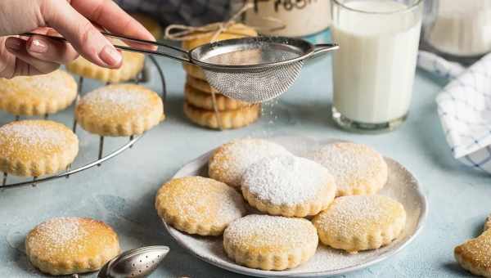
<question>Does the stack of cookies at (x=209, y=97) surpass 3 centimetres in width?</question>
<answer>Yes</answer>
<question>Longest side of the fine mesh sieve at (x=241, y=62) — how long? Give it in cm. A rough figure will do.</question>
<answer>Around 18 centimetres long.</answer>
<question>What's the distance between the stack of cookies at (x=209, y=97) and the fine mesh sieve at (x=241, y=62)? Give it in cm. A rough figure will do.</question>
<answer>They're about 10 centimetres apart.</answer>
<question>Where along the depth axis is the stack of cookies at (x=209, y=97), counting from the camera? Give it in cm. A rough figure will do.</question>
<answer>Approximately 79 centimetres.</answer>
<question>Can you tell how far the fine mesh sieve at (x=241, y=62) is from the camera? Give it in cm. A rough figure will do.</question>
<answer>Looks like 69 centimetres.</answer>
